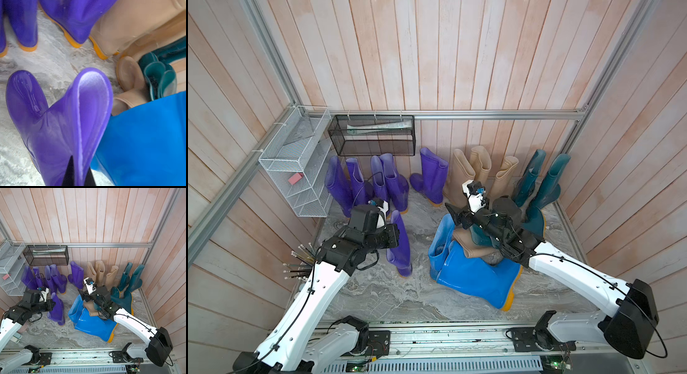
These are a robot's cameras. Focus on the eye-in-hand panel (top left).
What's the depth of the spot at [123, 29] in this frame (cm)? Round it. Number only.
35

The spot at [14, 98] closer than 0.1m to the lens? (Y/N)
N

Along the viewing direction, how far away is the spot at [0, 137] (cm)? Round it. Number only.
24

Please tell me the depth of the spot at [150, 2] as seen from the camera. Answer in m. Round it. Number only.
0.28

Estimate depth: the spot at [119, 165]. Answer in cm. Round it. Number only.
20

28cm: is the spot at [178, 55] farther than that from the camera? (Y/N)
Y

